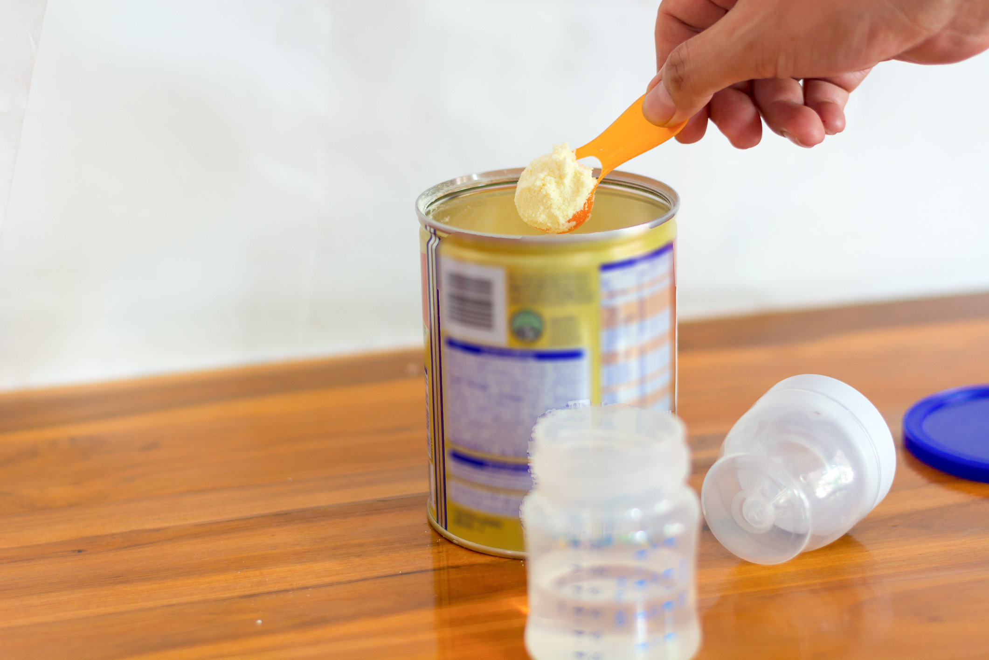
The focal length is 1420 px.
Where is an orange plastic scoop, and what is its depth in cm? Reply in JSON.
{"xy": [621, 146], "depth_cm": 54.2}
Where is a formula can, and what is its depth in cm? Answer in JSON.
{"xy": [534, 333], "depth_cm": 48.6}
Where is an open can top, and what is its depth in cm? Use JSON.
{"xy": [502, 219], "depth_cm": 56.3}
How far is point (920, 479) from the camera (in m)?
0.577
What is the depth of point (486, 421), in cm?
50.2
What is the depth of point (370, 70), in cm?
70.1
